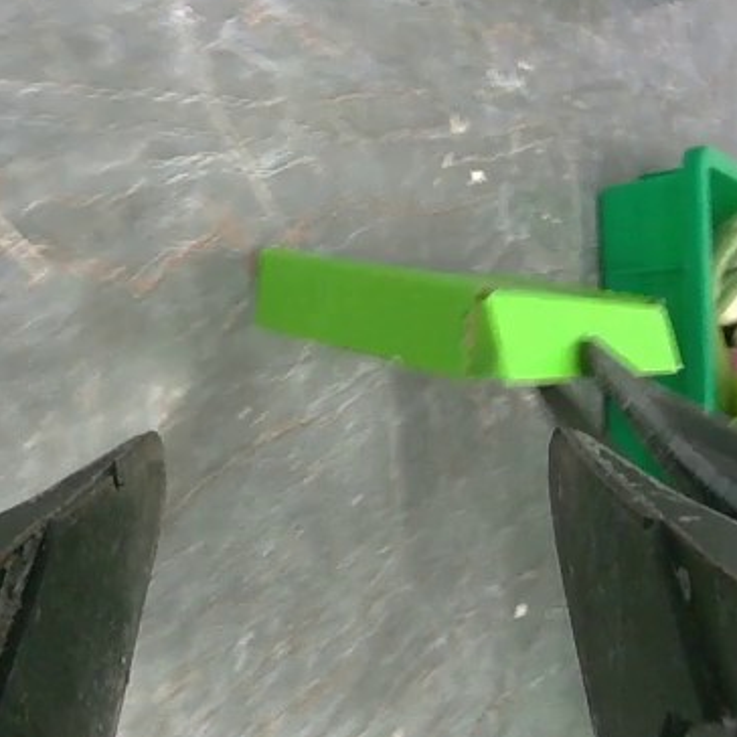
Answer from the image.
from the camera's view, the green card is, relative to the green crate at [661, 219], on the left.
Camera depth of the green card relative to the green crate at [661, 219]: closer.
